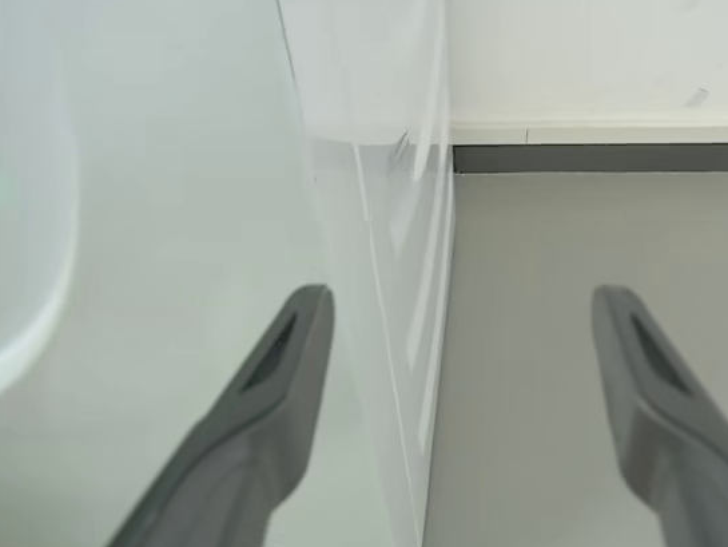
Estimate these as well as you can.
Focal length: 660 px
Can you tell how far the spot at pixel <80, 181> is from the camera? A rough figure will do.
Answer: It's roughly 23 cm from the lens.
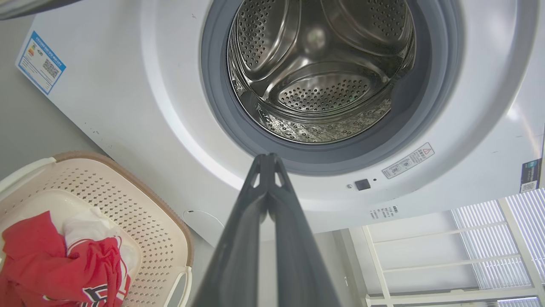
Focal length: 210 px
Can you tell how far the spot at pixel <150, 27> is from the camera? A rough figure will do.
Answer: It's roughly 28 cm from the lens.
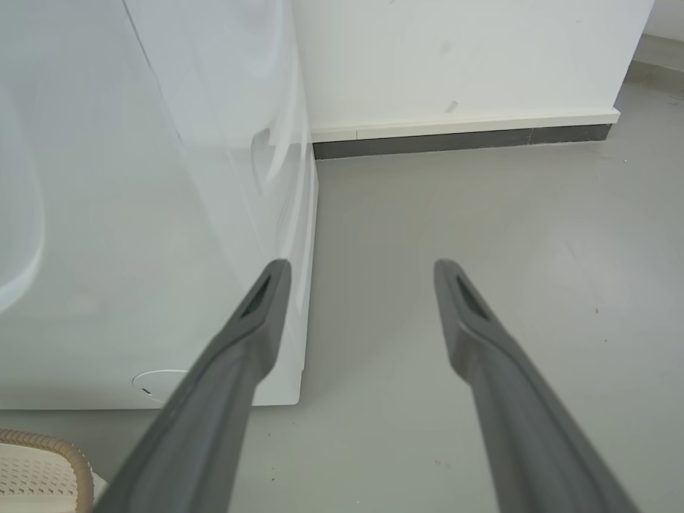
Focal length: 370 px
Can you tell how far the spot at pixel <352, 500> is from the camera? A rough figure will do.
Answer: It's roughly 40 cm from the lens.
